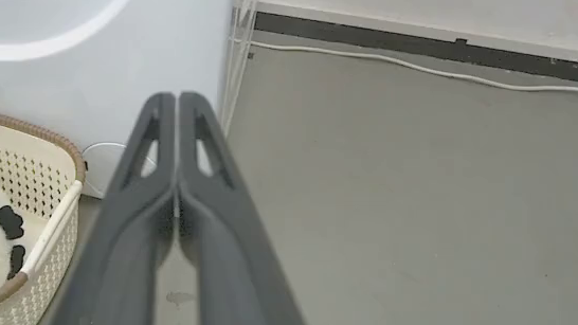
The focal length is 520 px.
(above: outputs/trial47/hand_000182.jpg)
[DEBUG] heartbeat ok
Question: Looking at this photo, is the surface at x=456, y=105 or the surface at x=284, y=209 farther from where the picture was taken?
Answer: surface at x=456, y=105

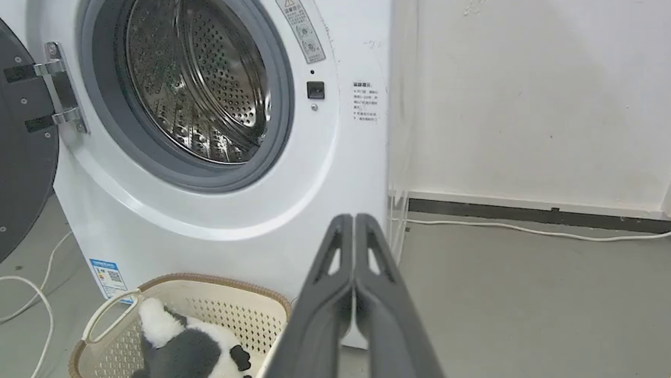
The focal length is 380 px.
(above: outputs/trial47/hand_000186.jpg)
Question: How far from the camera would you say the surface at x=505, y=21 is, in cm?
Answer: 83

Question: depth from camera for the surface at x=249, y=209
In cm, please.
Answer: 60

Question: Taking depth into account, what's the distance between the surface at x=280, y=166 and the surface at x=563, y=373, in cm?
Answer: 60

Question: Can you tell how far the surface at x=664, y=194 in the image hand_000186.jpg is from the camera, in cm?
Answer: 89

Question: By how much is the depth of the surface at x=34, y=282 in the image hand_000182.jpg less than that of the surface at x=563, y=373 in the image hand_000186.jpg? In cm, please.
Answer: 13

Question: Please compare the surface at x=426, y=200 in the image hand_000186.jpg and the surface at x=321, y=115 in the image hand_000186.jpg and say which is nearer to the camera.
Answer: surface at x=321, y=115 in the image hand_000186.jpg

